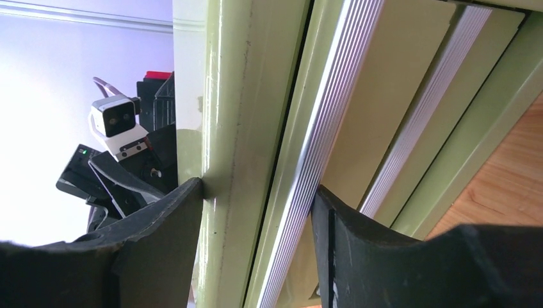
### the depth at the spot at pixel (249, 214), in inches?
Depth: 5.4 inches.

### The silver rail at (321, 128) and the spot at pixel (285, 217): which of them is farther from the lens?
The spot at pixel (285, 217), I'd say.

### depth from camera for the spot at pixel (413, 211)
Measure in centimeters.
17.7 centimeters.

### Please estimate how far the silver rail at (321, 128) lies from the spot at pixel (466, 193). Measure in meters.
0.153 meters

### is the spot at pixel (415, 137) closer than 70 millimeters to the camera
no

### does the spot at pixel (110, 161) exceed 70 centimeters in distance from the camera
no

